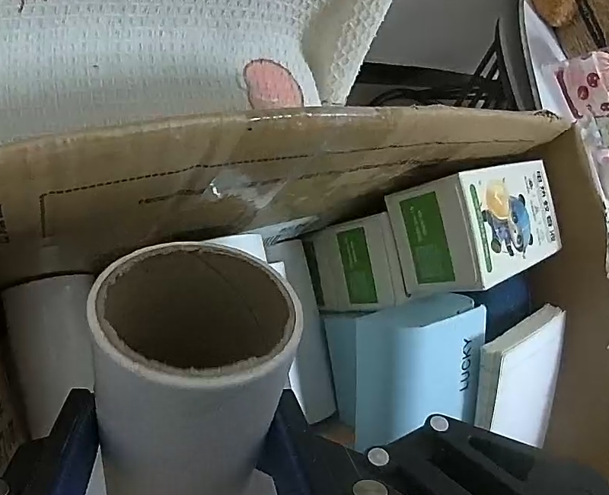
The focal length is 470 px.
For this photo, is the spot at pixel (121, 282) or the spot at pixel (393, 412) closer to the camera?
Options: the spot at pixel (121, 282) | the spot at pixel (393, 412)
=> the spot at pixel (121, 282)
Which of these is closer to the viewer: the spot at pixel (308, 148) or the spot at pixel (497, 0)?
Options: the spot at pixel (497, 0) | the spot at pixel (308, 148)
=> the spot at pixel (308, 148)
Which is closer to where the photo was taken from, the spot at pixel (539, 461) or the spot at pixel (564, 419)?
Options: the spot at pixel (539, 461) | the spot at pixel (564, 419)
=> the spot at pixel (539, 461)
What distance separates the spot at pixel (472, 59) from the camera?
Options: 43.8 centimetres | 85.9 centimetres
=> 85.9 centimetres
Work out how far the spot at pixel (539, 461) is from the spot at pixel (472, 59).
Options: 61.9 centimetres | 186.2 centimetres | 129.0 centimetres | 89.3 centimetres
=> 89.3 centimetres
